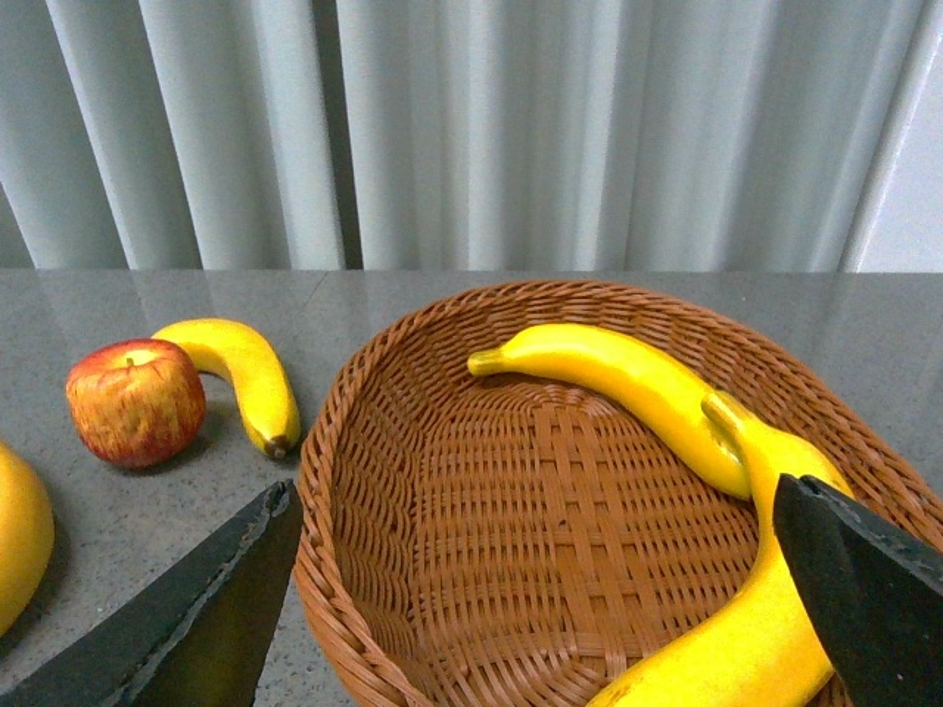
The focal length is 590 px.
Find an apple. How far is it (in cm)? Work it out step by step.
Pixel: (136, 396)
Opposite edges: (118, 343), (157, 462)
Size in pixels = sqrt((157 - 118)^2 + (462 - 343)^2) = 125 px
Physical size: about 7.2 cm
Distance from the camera = focal length * physical size / size in pixels = 590 * 7.2 / 125 = 34.0 cm
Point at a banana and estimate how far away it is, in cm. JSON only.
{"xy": [227, 349], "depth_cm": 39.5}
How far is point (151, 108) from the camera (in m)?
0.574
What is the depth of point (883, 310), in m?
0.533
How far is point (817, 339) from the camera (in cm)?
48.3
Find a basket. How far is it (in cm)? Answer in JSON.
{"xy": [509, 544], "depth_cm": 27.6}
